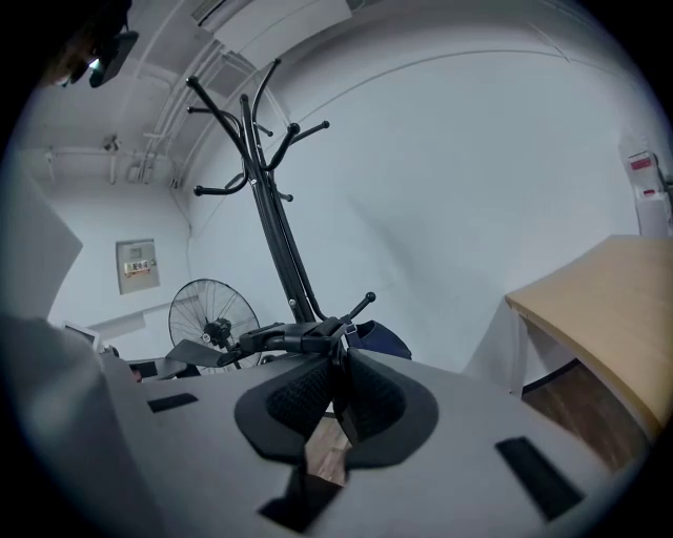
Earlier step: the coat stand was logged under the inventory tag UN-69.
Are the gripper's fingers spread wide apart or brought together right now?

The fingers look closed, or very nearly so, with their tips together.

Calculate the distance from the rack at 269,200 to the spot at pixel 306,317.

~24.4 cm

What's the camera depth reading for the spot at pixel 271,167?

~28.5 cm

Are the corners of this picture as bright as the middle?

No, the corners are dark, while the middle of the picture is much brighter.

What's the distance to the rack at 269,200 from the camera position?

~29.5 cm

Camera distance of the spot at pixel 371,384?

~7.8 cm

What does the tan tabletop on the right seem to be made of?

Wood or a wood-like laminate

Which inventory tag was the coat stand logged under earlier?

The coat stand was logged under the tag UN-69.

